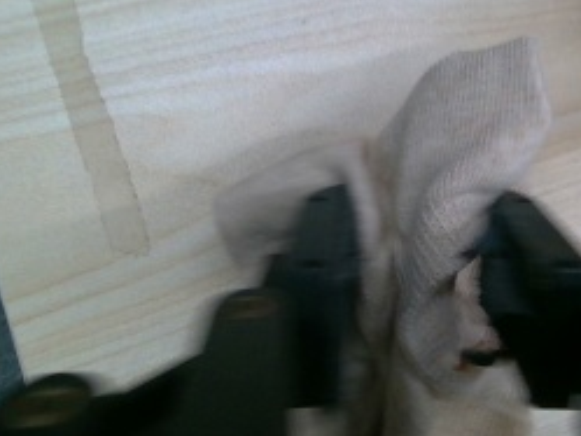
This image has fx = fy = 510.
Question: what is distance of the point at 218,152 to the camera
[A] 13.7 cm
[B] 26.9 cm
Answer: [A]

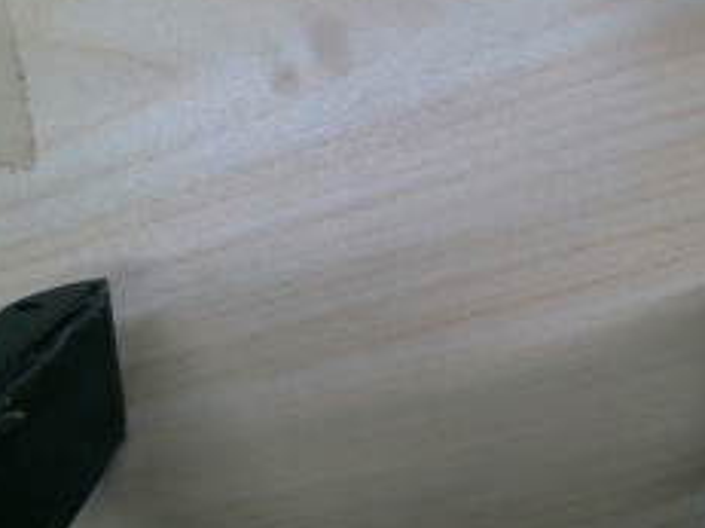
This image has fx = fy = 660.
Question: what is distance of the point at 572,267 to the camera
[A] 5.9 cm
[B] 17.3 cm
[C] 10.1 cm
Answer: [C]

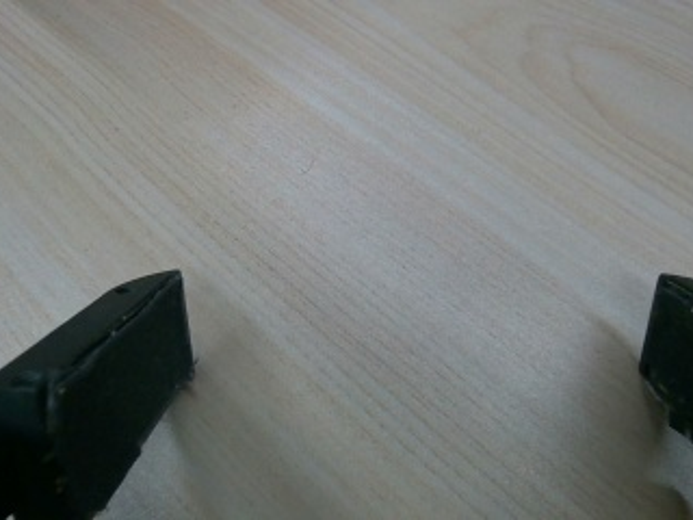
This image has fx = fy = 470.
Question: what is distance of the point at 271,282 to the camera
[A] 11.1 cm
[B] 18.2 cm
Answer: [A]

